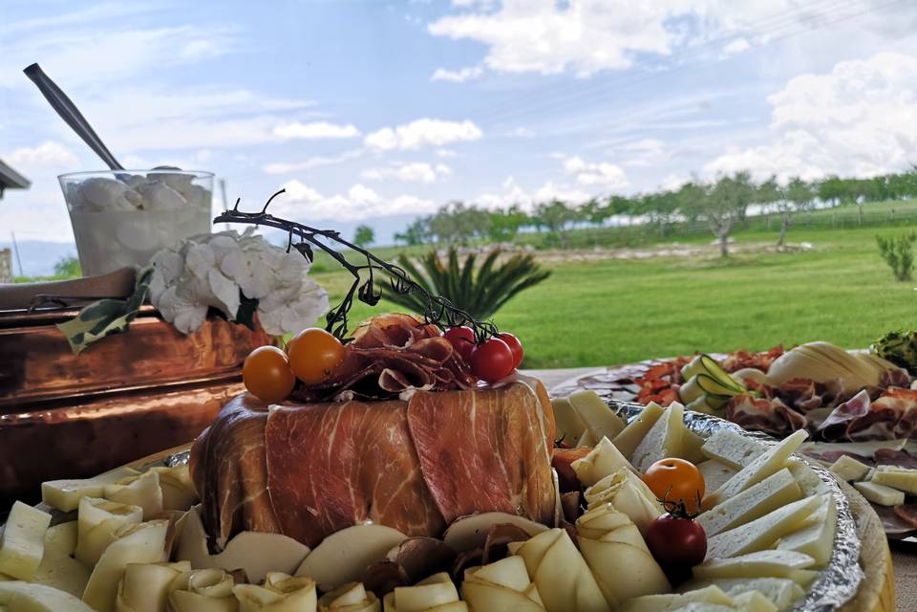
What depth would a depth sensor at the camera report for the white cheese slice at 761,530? 54.3 centimetres.
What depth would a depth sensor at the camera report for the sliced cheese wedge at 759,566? 50.7 centimetres.
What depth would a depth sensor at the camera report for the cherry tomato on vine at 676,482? 63.9 centimetres.
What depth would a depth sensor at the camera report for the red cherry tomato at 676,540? 54.4 centimetres.
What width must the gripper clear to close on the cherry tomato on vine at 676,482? 3.2 centimetres.
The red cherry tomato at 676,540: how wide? 2.8 centimetres.
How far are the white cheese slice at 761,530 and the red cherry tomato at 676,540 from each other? 3.8 centimetres.
